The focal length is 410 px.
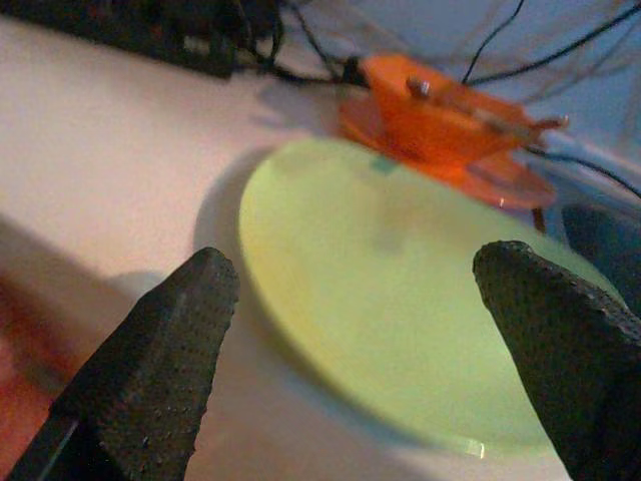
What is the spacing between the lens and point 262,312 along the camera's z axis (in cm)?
16.7

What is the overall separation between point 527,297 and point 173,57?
402 millimetres

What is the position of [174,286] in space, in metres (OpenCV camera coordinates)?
(-0.029, 0.008, 0.079)

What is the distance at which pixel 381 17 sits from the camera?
0.55 m

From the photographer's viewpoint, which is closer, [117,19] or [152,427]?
[152,427]

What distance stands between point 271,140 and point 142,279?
17.7 cm

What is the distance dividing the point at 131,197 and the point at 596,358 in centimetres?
20.7

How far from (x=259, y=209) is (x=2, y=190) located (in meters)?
0.12

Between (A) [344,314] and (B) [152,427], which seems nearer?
(B) [152,427]

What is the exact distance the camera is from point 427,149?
1.198 feet

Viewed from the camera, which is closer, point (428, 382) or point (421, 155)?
point (428, 382)

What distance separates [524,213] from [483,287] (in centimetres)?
31.2

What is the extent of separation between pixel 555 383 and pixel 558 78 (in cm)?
57.1

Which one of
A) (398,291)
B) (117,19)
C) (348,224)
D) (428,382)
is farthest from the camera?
(117,19)

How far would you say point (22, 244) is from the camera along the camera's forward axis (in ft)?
0.58

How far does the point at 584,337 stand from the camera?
66 mm

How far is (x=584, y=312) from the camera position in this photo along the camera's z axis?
6.8 cm

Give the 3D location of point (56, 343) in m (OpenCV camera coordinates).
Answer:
(-0.143, 0.053, 0.217)

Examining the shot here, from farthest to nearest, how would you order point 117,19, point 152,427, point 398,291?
point 117,19
point 398,291
point 152,427

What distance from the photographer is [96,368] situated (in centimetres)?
6.1

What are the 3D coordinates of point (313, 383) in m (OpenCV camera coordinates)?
(-0.003, 0.051, 0.148)

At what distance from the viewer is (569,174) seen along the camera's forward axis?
1.711 ft

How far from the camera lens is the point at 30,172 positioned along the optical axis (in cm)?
20.2
